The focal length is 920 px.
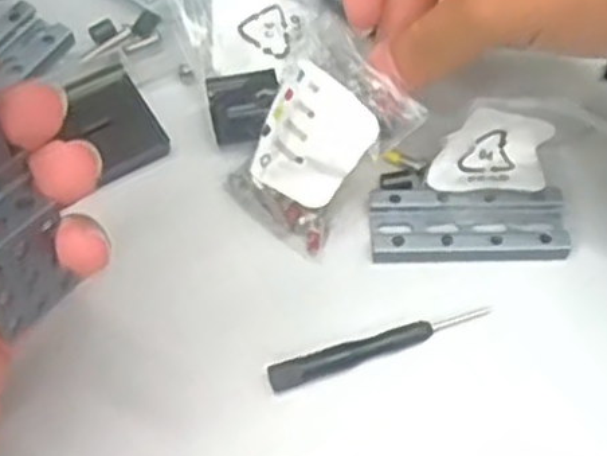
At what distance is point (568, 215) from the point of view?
0.308 meters

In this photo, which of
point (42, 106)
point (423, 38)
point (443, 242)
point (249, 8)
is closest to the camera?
point (42, 106)

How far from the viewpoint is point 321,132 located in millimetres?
285

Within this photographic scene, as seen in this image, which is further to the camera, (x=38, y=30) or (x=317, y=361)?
(x=38, y=30)

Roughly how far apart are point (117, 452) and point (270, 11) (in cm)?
16.3

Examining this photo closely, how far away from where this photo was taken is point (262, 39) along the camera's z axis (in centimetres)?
33.7

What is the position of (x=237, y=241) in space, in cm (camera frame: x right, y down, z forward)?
(-2.2, 0.4, 30.4)

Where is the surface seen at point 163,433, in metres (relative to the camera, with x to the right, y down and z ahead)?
(-0.041, 0.060, 0.271)

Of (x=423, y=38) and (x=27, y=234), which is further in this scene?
(x=423, y=38)

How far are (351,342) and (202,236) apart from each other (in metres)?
0.062

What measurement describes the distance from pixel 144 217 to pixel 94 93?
2.08 inches

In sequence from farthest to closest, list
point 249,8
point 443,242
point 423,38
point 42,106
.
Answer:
point 249,8 > point 443,242 > point 423,38 > point 42,106

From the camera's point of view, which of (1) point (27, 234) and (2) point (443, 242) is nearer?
(1) point (27, 234)

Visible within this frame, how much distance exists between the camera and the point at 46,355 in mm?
280

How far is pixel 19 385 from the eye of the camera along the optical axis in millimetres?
274

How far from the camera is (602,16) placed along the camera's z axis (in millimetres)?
227

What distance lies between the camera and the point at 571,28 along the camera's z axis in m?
0.232

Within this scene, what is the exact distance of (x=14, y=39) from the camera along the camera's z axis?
33.4 cm

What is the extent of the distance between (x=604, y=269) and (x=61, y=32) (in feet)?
0.671

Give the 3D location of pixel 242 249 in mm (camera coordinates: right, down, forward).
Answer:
(-20, 7, 303)

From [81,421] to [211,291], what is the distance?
0.056 meters

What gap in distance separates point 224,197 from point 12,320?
0.112 metres

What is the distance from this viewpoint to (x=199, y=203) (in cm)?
30.9
